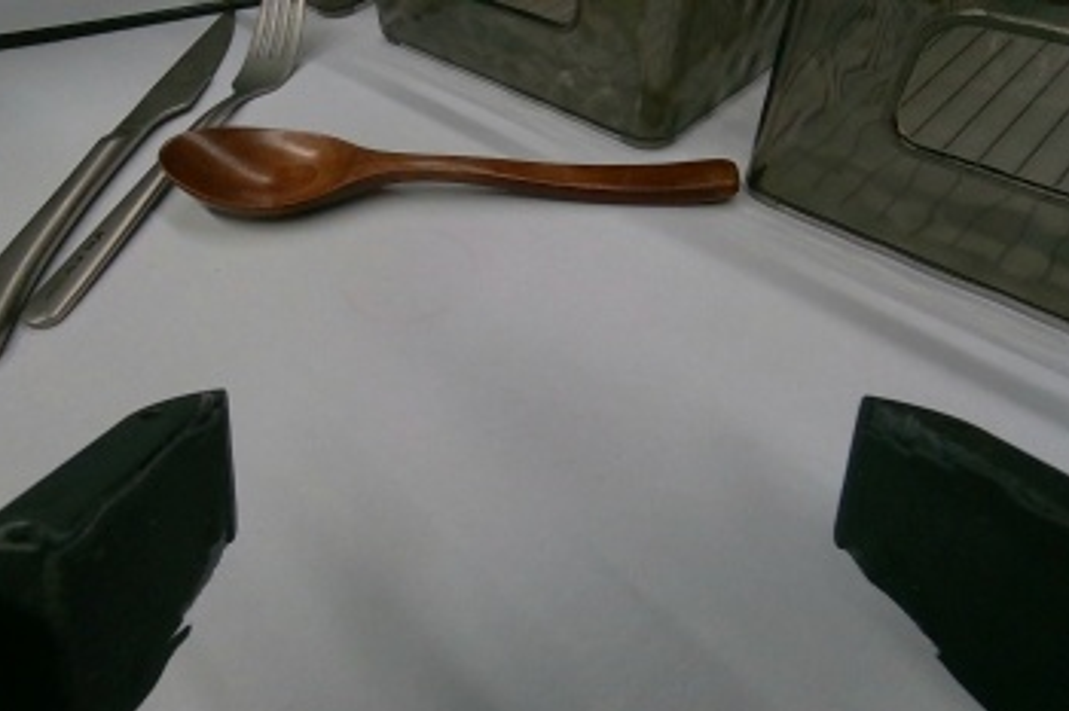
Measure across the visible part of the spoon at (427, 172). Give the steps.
Real size ≈ 17.7 cm
Edge pixels: (166, 172), (737, 172)
Size in the image = 737 − 166 = 571 px
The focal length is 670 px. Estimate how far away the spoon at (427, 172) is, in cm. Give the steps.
Depth = focal length × real size / size in the image = 670 × 17.7 / 571 = 20.8 cm
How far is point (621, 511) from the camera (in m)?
0.14
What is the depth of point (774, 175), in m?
0.19
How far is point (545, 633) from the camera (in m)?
0.12
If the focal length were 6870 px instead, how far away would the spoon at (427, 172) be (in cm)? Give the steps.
Depth = focal length × real size / size in the image = 6870 × 17.7 / 571 = 213.0 cm
